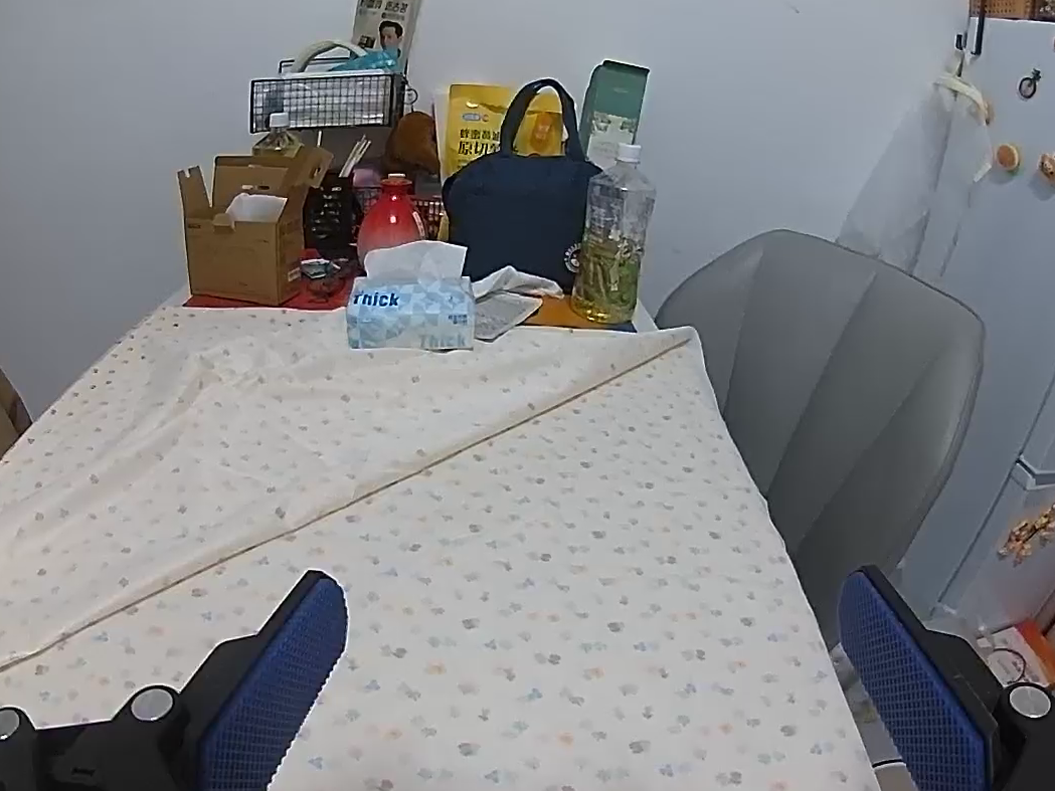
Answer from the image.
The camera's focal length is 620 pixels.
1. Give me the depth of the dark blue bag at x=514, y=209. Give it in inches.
It's roughly 31.6 inches from the lens.
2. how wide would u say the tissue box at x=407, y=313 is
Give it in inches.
Something like 2.8 inches.
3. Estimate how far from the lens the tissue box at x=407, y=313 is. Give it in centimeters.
61.3 centimeters or so.
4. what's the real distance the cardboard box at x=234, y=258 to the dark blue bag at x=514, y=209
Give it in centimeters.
They're about 37.8 centimeters apart.
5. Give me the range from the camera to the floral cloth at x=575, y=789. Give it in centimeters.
About 26.2 centimeters.
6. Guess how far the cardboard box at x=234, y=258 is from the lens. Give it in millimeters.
680 millimeters, roughly.
